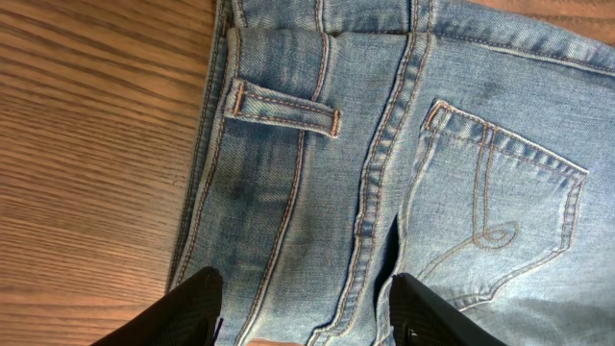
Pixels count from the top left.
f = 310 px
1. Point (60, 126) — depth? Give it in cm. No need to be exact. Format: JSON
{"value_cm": 15}
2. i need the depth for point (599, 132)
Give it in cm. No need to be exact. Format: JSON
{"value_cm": 17}
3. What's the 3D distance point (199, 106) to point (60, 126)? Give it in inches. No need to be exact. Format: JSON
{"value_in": 3}
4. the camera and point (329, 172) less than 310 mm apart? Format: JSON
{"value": true}
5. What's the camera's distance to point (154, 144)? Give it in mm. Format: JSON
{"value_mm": 161}
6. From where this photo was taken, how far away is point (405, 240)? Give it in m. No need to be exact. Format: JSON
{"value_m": 0.16}
